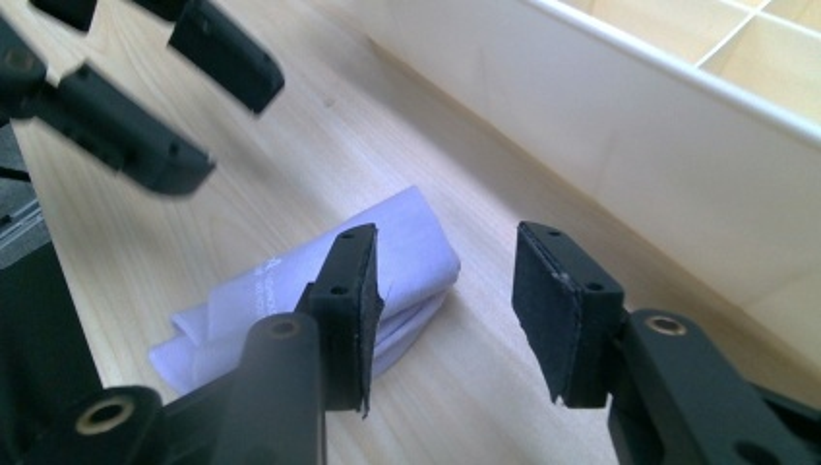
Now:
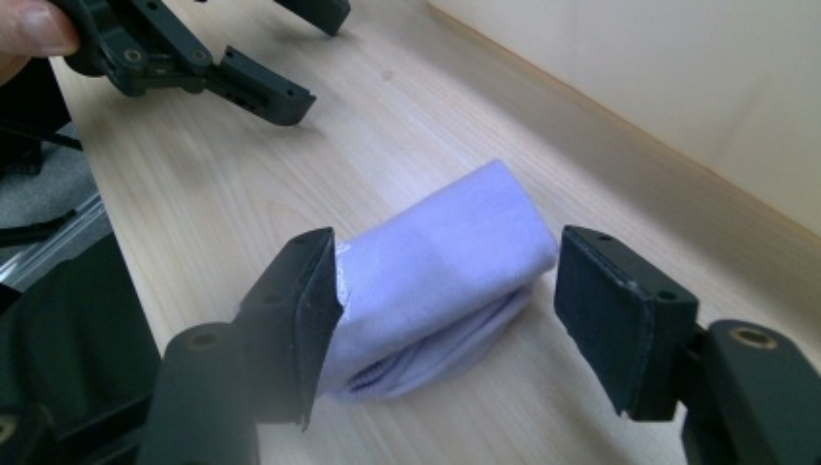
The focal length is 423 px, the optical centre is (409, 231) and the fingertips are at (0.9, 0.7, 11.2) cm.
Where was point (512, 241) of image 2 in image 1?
[420, 258]
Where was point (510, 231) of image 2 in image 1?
[418, 250]
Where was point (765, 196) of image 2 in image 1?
[633, 224]
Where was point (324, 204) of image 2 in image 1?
[263, 220]
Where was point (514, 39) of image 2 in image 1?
[441, 78]
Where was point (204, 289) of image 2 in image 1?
[143, 298]
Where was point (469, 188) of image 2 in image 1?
[388, 211]
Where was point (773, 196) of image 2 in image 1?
[638, 224]
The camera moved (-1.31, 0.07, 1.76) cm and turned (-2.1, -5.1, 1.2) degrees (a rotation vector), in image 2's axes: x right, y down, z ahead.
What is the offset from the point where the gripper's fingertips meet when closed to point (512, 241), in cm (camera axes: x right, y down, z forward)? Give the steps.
In image 1: (420, 258)
Lens distortion: small
With the camera's turn undone = (420, 258) rotated by (2.1, 5.1, -1.2) degrees = (458, 242)
Shift in x = 458 - 512 = -54 px
Pixels from centre = 458 - 409 = 49 px
Depth = (focal length · move right - pixels from centre · move ahead) / shift = (423 · (-1.31) - 49 · 1.76) / (-54) = (-554.13 - 86.24) / (-54) = -640.37 / (-54) = 11.9 cm
Right of the camera = (x - centre x) · depth / focal length = (512 - 409) · 11.9 / 423 = 2.9 cm
Down from the camera = (y - centre y) · depth / focal length = (241 - 231) · 11.9 / 423 = 0.3 cm
From the fingertips = (right, down, depth) - fingertips = (2.9, 0.3, 11.9) - (0.9, 0.7, 11.2) = (2.0, -0.4, 0.7) cm
Between the fingers? maybe
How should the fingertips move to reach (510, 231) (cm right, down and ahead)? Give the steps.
In image 1: (418, 250)
Lens distortion: small
With the camera's turn undone = (418, 250) rotated by (2.1, 5.1, -1.2) degrees = (456, 234)
Shift in x = 456 - 510 = -54 px
Pixels from centre = 456 - 409 = 47 px
Depth = (focal length · move right - pixels from centre · move ahead) / shift = (423 · (-1.31) - 47 · 1.76) / (-54) = (-554.13 - 82.72) / (-54) = -636.85 / (-54) = 11.8 cm
Right of the camera = (x - centre x) · depth / focal length = (510 - 409) · 11.8 / 423 = 2.8 cm
Down from the camera = (y - centre y) · depth / focal length = (231 - 231) · 11.8 / 423 = 0.0 cm
From the fingertips = (right, down, depth) - fingertips = (2.8, 0.0, 11.8) - (0.9, 0.7, 11.2) = (1.9, -0.7, 0.6) cm
Between the fingers? maybe
